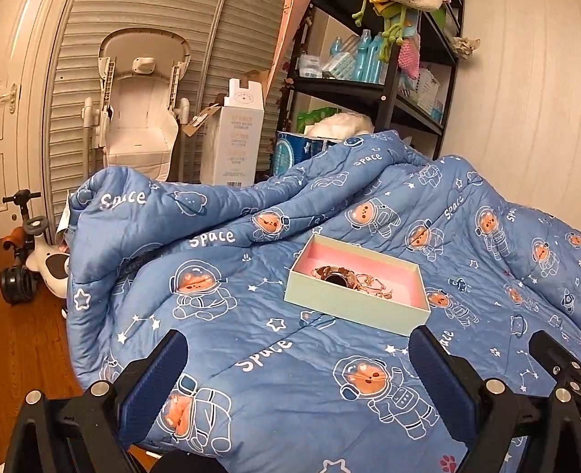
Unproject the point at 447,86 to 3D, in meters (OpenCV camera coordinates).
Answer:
(0.886, -0.874, 1.242)

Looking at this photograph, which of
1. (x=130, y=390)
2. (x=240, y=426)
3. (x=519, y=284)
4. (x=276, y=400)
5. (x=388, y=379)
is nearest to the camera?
(x=130, y=390)

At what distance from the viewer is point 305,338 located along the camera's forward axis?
12.33 inches

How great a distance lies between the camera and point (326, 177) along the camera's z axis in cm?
63.7

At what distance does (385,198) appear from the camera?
0.553m

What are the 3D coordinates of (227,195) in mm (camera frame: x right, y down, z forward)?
(-106, -69, 458)

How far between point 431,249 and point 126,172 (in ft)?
2.014

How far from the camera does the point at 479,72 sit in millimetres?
1092

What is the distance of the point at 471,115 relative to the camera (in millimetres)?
1205

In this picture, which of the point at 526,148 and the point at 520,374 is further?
the point at 526,148

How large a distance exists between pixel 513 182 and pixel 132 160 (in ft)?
6.151

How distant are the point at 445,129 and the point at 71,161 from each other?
6.466ft

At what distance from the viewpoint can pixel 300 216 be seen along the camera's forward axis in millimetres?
529

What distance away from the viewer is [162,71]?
108.4cm

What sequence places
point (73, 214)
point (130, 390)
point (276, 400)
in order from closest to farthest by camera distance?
point (130, 390), point (276, 400), point (73, 214)

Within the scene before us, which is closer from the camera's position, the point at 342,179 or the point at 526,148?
the point at 342,179

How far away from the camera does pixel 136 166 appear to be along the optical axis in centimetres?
107.2

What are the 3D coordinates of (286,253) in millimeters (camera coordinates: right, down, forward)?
(-7, 31, 494)

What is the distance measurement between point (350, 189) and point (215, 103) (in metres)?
0.456

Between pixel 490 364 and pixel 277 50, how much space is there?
101.4 cm

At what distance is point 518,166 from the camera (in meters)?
1.071

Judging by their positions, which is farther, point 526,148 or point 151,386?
point 526,148

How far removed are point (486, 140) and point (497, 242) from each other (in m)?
1.006
